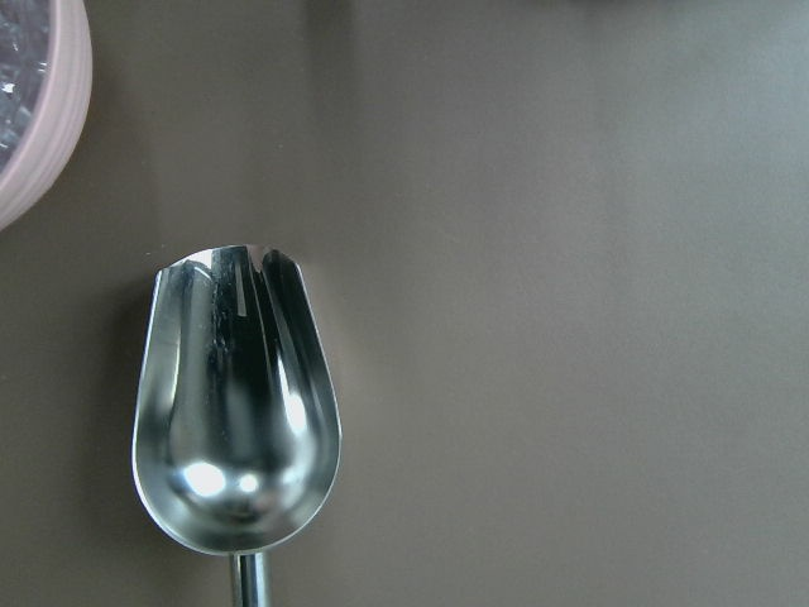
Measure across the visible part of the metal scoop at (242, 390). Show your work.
Physical span ≈ 15.2 cm
Edges: (224, 555), (258, 247)
Span in pixels = √((258 - 224)² + (555 - 247)²) = 310 px
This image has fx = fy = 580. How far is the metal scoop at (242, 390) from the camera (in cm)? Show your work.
Distance from the camera = focal length · physical span / span in pixels = 580 · 15.2 / 310 = 28.4 cm
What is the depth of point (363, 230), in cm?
31.2
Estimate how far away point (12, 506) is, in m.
0.307
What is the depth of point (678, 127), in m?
0.319
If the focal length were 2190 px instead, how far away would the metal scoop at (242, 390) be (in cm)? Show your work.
Distance from the camera = focal length · physical span / span in pixels = 2190 · 15.2 / 310 = 107.4 cm
